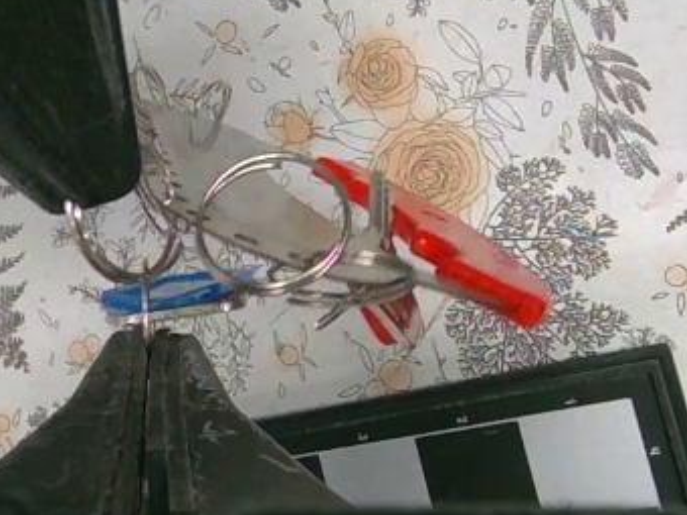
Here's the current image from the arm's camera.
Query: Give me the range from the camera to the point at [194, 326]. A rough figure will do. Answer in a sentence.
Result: The distance between the lens and the point at [194, 326] is 36 cm.
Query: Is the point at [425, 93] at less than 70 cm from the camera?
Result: Yes
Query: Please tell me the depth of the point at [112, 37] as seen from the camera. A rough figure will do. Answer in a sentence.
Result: In this image, the depth of the point at [112, 37] is roughly 12 cm.
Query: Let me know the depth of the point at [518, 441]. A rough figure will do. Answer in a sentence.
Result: The camera is separated from the point at [518, 441] by 31 cm.
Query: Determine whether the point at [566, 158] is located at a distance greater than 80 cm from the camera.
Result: No
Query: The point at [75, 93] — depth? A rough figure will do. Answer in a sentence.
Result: In this image, the depth of the point at [75, 93] is roughly 11 cm.
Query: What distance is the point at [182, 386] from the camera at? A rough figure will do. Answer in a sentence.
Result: The camera sees the point at [182, 386] at a depth of 11 cm.
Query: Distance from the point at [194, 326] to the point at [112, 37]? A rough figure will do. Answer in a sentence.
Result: The 3D distance between the point at [112, 37] and the point at [194, 326] comes to 24 cm.
